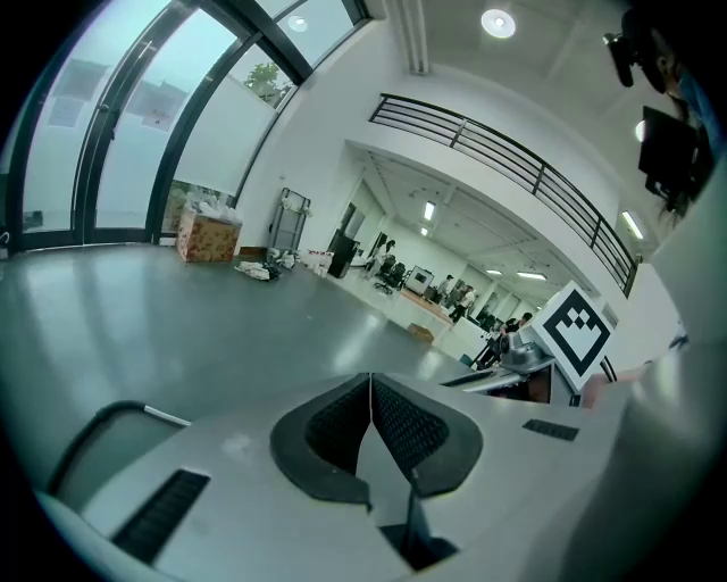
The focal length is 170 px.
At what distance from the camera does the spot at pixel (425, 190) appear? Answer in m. It's about 3.566 metres away.
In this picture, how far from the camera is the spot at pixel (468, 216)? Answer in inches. 133.1 inches from the camera.
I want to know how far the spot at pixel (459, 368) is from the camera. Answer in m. The spot at pixel (459, 368) sits about 2.149 metres away.
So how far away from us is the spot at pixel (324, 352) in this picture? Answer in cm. Around 129.1 centimetres.
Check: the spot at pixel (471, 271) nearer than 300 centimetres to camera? no
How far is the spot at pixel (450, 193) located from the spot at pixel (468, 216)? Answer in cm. 101.5 centimetres or so.
